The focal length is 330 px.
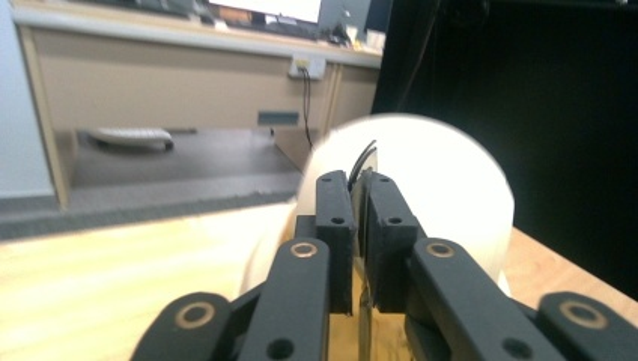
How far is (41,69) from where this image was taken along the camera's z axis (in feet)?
3.458

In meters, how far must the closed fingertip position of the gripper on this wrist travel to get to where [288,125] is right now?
1.462

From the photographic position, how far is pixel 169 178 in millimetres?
1557

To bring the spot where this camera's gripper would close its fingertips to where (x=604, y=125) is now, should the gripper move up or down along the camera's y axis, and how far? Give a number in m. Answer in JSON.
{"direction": "up", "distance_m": 0.170}

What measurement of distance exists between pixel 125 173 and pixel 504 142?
1649 mm

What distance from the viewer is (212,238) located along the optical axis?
0.389 meters

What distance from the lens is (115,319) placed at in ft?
0.901

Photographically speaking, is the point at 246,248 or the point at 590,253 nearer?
the point at 246,248

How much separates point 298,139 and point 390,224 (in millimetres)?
1790

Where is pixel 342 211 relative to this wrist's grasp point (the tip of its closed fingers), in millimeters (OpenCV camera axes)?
(-4, 1, -29)

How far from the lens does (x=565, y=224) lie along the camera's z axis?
3.521 feet

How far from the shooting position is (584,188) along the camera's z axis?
1024 millimetres

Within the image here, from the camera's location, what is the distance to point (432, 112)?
4.766 ft

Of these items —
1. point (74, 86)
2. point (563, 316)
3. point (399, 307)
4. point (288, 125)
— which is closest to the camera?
point (563, 316)

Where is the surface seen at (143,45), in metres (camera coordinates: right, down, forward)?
(-0.614, -0.473, 1.141)

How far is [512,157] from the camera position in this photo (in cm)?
122.1

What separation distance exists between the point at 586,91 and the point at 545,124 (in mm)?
148

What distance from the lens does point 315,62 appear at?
1438 mm

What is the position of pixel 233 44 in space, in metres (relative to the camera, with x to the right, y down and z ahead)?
(-0.326, -0.529, 1.266)

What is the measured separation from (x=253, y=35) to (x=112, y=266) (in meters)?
1.201

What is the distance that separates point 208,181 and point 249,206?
0.941 ft

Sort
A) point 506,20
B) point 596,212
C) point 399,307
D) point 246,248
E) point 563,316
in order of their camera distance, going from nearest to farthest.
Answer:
point 563,316, point 399,307, point 246,248, point 596,212, point 506,20

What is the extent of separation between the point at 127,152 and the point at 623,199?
2043mm

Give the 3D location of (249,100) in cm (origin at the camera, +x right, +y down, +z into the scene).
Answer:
(-29.5, -34.3, 140.1)

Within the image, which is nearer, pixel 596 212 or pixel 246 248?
pixel 246 248

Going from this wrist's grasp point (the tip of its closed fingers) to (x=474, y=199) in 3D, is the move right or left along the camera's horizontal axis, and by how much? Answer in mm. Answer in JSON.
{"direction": "right", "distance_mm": 50}

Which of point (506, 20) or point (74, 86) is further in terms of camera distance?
point (506, 20)
